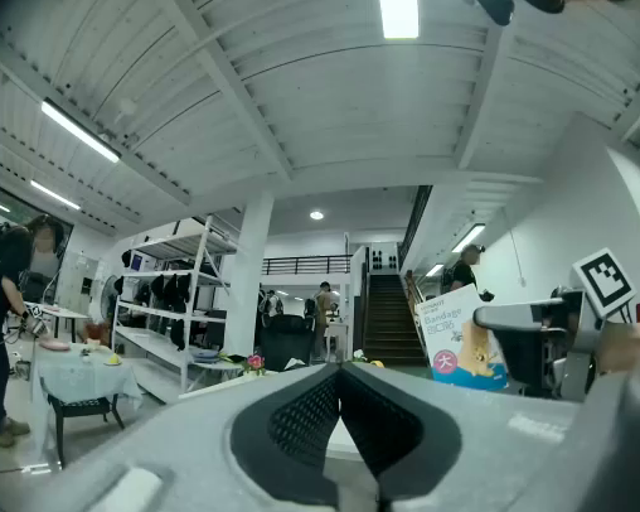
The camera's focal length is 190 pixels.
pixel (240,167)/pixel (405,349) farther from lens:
Pixel (405,349).
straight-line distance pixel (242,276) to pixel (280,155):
4.6 feet.
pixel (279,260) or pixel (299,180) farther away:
Pixel (279,260).
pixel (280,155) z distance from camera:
6.7 feet.
